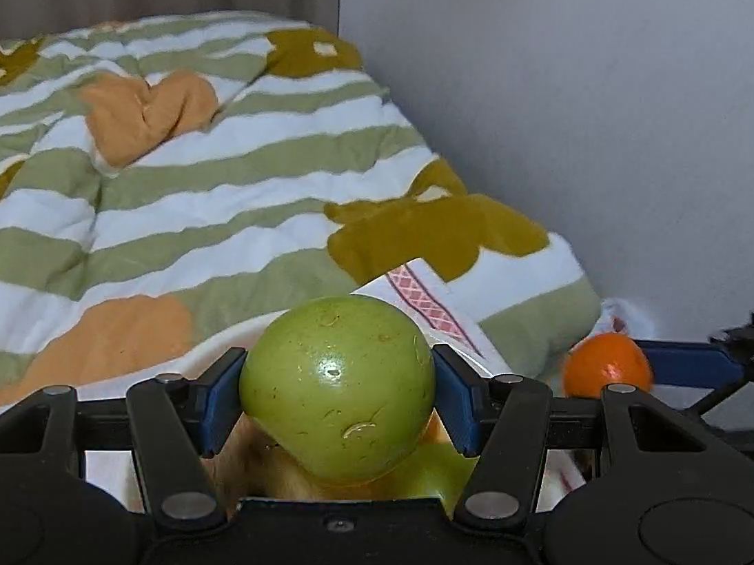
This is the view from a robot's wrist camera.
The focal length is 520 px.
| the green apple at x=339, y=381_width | 50 millimeters |
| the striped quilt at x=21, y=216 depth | 509 millimeters |
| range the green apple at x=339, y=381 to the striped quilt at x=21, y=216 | 537 millimeters |
